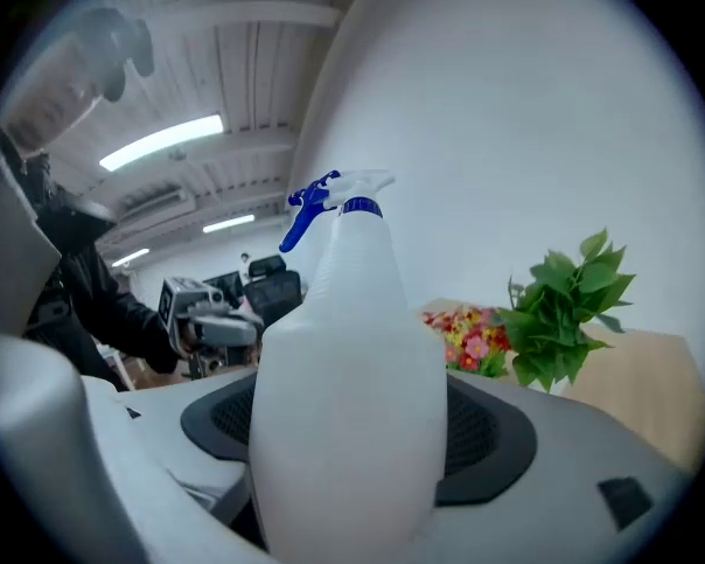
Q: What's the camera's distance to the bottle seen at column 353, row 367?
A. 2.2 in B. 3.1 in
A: A
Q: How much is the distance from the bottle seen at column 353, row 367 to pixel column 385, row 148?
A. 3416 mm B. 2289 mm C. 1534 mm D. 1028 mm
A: C
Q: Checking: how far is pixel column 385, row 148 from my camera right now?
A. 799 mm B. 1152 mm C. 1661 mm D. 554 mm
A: B
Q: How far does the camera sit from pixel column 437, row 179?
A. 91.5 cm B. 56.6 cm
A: A
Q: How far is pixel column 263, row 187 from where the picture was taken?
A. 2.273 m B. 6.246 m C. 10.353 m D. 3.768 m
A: D
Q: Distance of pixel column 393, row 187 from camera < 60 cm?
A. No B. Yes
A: A
